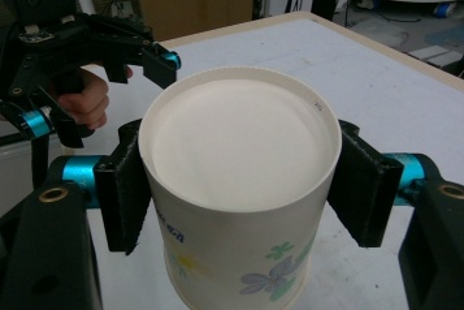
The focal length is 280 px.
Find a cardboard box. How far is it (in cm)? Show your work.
Pixel: (177, 16)
Endpoints: (143, 18), (251, 18)
Span in the image = 251 - 143 = 108 px
Actual span: about 72.8 cm
Distance from the camera = focal length * actual span / span in the image = 280 * 72.8 / 108 = 188.7 cm
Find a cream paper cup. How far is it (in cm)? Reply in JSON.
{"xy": [241, 133], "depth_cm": 8.6}
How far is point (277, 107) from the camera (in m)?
0.09
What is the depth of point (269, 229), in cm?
7.2
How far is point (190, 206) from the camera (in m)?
0.07
